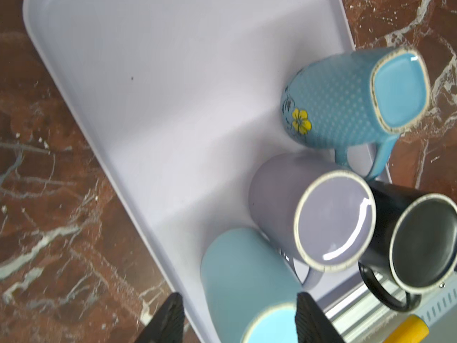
If the gripper moves 0.1 meters straight forward, do its fingertips overshoot the position level with the light blue mug at (252, 285)? Return a boolean. Answer: True
Would the purple mug at (311, 201) be described as being to the right of the gripper? Return a boolean. Answer: True
To back off from the light blue mug at (252, 285), should the gripper slide right or left? Answer: Left
